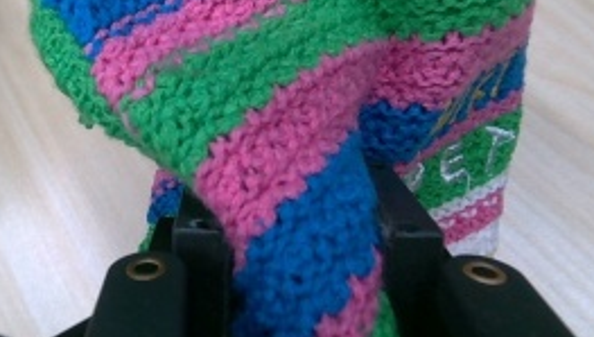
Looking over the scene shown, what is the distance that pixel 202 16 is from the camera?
0.074 metres

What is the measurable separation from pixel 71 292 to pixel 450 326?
19.6cm

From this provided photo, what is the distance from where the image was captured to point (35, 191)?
23.1cm

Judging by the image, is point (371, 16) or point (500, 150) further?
point (500, 150)

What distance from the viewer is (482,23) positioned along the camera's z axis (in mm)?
84

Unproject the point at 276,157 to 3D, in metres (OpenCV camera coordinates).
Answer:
(-0.003, -0.002, 0.073)

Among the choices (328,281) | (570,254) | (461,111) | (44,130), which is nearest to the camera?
(328,281)

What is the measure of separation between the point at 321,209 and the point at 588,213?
18.4cm

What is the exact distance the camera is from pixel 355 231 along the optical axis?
0.074 meters

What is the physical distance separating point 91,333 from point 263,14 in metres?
0.052

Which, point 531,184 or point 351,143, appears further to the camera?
point 531,184

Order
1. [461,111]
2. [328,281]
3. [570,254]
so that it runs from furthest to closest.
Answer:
[570,254]
[461,111]
[328,281]

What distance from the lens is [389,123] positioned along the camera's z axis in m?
0.094

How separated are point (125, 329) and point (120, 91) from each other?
35 mm

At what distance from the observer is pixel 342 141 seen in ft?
0.257

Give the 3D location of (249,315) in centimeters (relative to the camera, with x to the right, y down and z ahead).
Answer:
(-0.7, 2.2, 7.3)

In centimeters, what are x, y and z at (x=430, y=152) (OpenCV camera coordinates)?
(2.8, -0.3, 10.8)

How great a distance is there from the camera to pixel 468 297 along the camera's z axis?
6.7 cm

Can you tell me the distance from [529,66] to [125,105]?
0.707ft

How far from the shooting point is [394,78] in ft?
0.292

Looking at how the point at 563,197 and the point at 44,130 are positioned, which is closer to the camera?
the point at 563,197

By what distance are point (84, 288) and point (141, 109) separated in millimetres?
173

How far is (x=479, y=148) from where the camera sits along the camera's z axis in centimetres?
11.3
